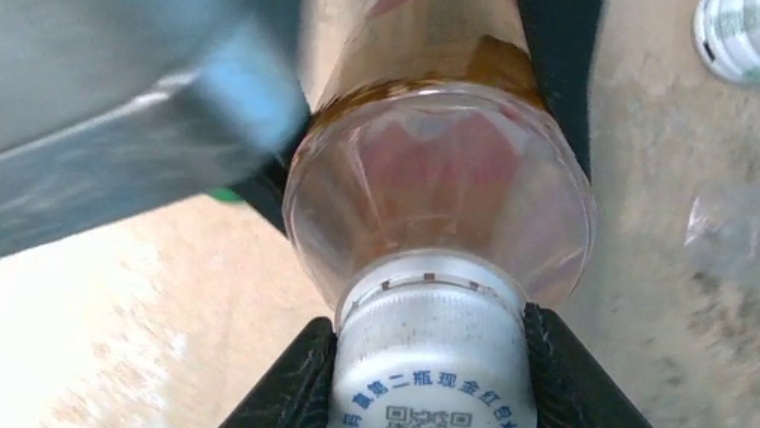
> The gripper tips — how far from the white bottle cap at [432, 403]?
approximately 1.9cm
